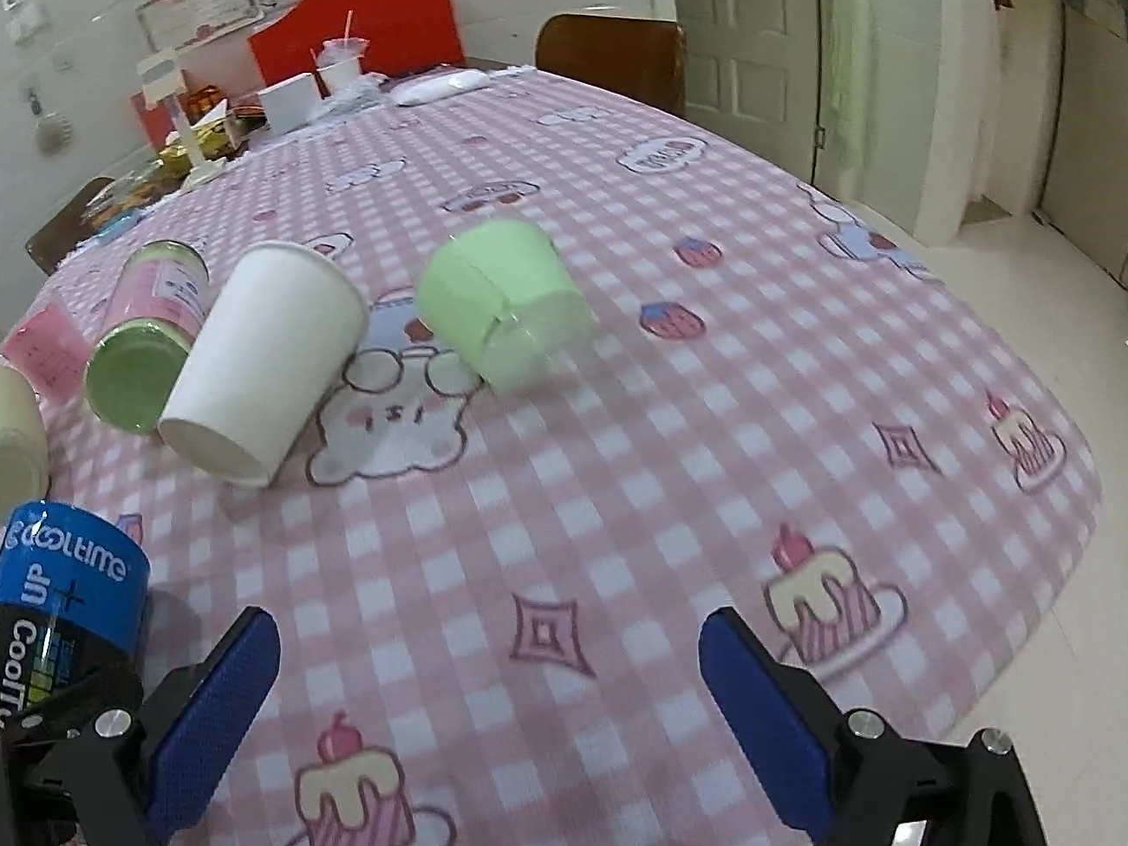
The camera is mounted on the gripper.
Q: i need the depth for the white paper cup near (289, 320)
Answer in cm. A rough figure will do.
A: Looks like 20 centimetres.
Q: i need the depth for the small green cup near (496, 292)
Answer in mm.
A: Maybe 180 millimetres.
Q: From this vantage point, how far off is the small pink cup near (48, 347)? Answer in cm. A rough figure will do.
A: That's 29 centimetres.
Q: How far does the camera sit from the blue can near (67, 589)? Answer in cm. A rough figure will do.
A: Estimated at 13 centimetres.
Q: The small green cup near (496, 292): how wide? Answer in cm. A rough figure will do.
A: I'd estimate 6 centimetres.
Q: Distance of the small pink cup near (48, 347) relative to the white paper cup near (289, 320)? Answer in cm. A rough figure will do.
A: Somewhere around 26 centimetres.
